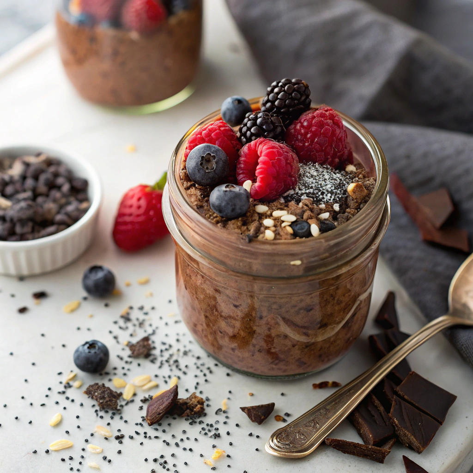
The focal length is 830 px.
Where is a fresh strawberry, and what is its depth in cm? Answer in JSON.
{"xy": [140, 217], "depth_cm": 36.0}
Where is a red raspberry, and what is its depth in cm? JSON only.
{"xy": [320, 138], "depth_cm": 28.8}
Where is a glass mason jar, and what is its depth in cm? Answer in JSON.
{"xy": [274, 288], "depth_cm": 27.7}
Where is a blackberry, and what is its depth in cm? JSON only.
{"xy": [287, 99], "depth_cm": 29.3}
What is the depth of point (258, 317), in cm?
28.8
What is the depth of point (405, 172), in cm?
39.2
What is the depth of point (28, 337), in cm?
33.4
